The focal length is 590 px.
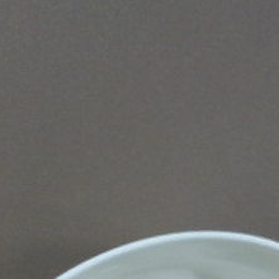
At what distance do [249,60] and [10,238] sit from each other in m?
0.090

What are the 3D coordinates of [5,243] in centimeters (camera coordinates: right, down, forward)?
(-3.8, 3.0, 17.3)

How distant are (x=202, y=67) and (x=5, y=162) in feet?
0.215

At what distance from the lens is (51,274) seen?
0.568 ft

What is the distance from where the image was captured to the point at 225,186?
0.589 feet

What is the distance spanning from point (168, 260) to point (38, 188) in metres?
0.046

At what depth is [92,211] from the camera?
17.6cm

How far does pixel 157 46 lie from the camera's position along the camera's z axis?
185mm

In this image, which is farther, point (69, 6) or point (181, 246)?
point (69, 6)

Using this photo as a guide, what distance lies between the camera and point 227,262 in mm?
153

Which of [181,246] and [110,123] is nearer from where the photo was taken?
[181,246]

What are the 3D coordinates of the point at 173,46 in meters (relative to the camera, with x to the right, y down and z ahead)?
(0.011, -0.029, 0.185)

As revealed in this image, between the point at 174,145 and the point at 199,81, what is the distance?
0.021 m

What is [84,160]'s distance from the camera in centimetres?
17.8

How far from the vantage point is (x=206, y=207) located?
178 mm

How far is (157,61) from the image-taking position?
0.605ft

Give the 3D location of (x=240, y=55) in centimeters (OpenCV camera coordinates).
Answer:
(3.2, -2.7, 18.6)

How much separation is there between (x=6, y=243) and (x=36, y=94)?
0.045 metres

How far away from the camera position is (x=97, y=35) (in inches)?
7.27

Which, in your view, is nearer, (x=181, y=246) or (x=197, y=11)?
(x=181, y=246)
